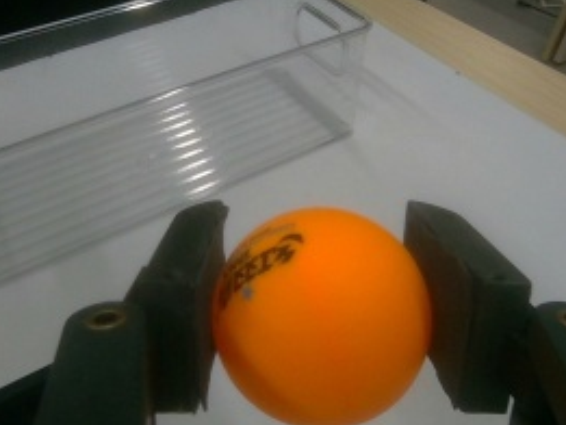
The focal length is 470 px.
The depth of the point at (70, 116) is 12 inches.
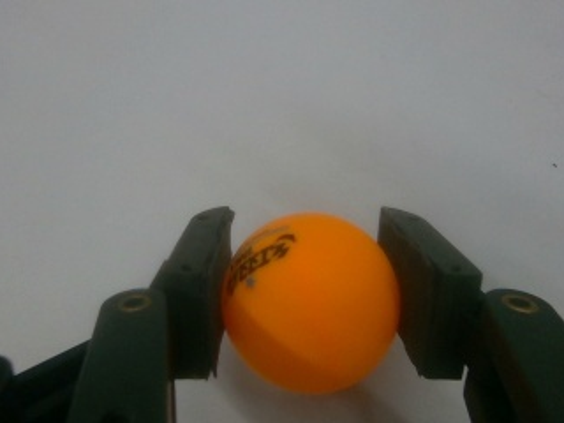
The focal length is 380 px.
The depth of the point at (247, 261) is 3 inches.
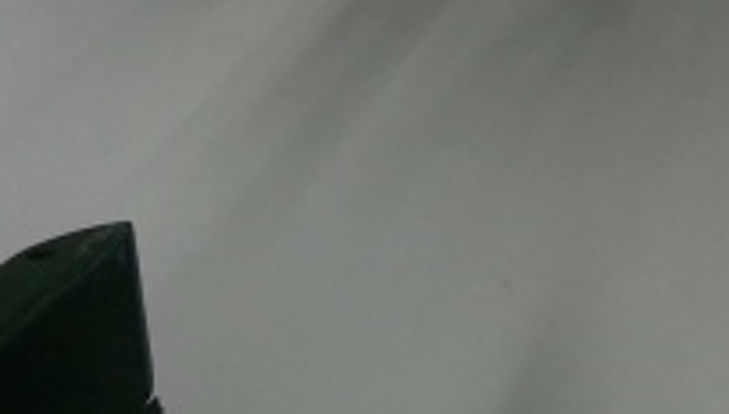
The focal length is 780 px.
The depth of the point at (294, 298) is 8 inches.
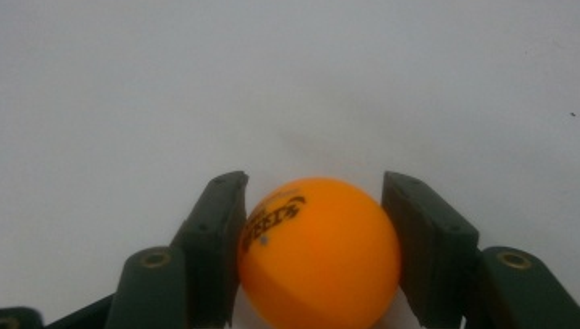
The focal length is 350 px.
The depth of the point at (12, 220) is 5 inches.
